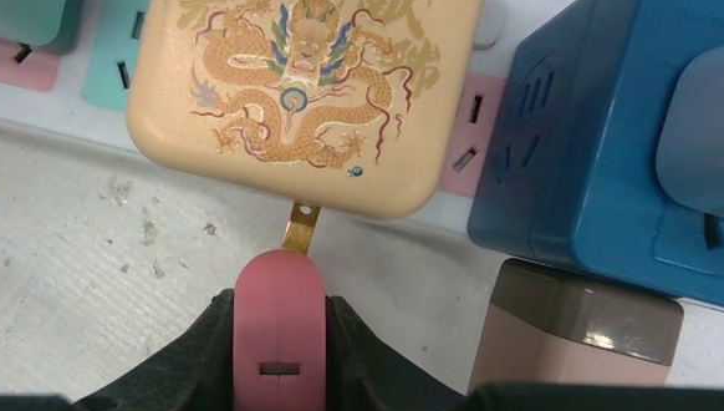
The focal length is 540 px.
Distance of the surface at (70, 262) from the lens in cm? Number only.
16.9
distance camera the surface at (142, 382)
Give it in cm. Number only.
7.8
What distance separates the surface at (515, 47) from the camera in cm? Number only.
15.8
